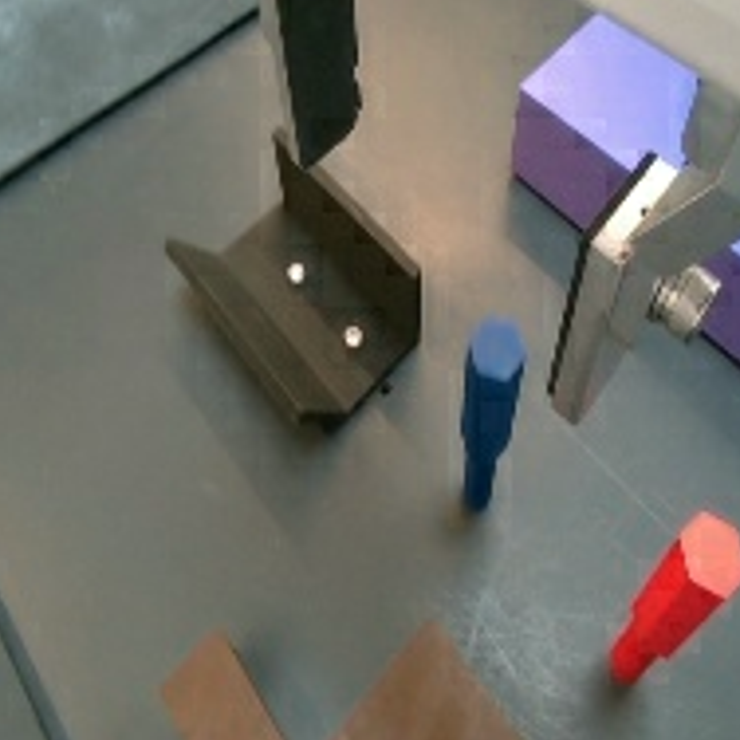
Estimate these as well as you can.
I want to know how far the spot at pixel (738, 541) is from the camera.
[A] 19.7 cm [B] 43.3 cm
[A] 19.7 cm
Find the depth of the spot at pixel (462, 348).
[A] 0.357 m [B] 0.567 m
[A] 0.357 m
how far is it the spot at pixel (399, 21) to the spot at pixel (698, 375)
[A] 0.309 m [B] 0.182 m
[A] 0.309 m
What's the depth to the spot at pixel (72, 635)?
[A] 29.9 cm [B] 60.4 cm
[A] 29.9 cm
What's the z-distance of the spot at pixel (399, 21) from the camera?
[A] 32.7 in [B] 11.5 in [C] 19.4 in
[C] 19.4 in
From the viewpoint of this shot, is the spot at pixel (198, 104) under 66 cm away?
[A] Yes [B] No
[A] Yes
